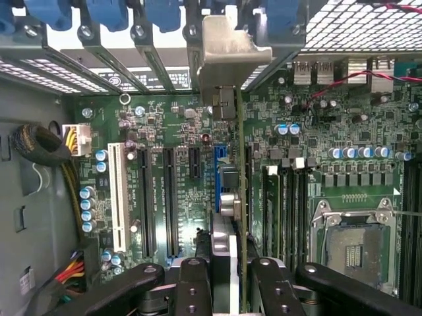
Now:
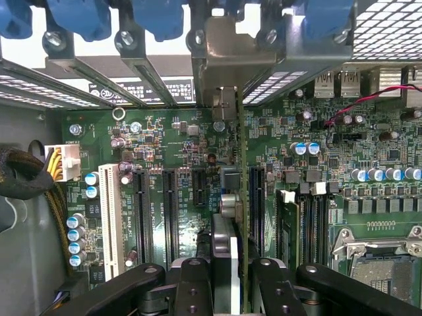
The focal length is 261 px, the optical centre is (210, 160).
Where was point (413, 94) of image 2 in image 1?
[377, 81]
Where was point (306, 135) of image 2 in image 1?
[289, 118]
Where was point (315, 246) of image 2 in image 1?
[297, 216]
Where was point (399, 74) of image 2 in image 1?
[365, 64]
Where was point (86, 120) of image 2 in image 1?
[96, 105]
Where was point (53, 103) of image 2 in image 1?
[70, 87]
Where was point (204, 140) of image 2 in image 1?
[199, 122]
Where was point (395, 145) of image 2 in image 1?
[366, 127]
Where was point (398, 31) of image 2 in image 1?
[352, 26]
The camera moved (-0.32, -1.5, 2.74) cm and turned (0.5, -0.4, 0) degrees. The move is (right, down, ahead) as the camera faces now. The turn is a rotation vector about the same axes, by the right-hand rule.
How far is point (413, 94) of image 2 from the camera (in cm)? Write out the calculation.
Same point in image 1: (377, 81)
Lens distortion: small
Without the rotation = (377, 81) rotated by (-0.5, 0.4, 0) degrees = (379, 83)
Parallax in x = 379 − 413 = -34 px
Pixels from centre = 379 − 210 = 169 px
Depth = (focal length × move right − pixels from centre × move ahead) ÷ parallax = (261 × (-0.32) − 169 × 2.74) ÷ (-34) = (-83.52 − 463.06) ÷ (-34) = -546.58 ÷ (-34) = 16.1 cm
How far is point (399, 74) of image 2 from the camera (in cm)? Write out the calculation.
Same point in image 1: (365, 64)
Lens distortion: small
Without the rotation = (365, 64) rotated by (-0.5, 0.4, 0) degrees = (367, 66)
Parallax in x = 367 − 399 = -32 px
Pixels from centre = 367 − 210 = 157 px
Depth = (focal length × move right − pixels from centre × move ahead) ÷ parallax = (261 × (-0.32) − 157 × 2.74) ÷ (-32) = (-83.52 − 430.18) ÷ (-32) = -513.7 ÷ (-32) = 16.1 cm
